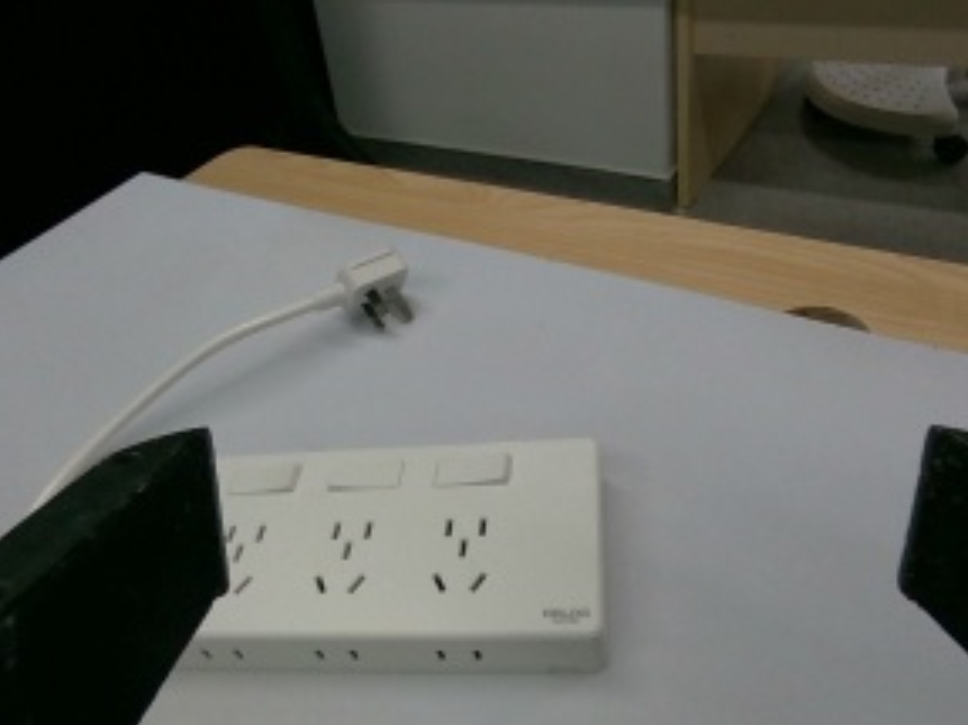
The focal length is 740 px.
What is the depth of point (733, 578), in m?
0.263
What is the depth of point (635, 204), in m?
1.472
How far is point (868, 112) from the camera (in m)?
1.525
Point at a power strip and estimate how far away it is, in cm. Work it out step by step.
Position in the image: (413, 551)
Endpoints: (391, 450), (391, 669)
Apparent span = 669 - 450 = 219 px
Actual span: about 8.6 cm
Distance from the camera = focal length * actual span / apparent span = 740 * 8.6 / 219 = 29.1 cm
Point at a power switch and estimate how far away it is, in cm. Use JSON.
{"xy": [467, 470], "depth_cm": 28.8}
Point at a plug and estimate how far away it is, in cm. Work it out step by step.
Position in the image: (372, 278)
Endpoints: (368, 259), (385, 318)
Apparent span = sqrt((385 - 368)^2 + (318 - 259)^2) = 61 px
Actual span: about 3.2 cm
Distance from the camera = focal length * actual span / apparent span = 740 * 3.2 / 61 = 38.8 cm
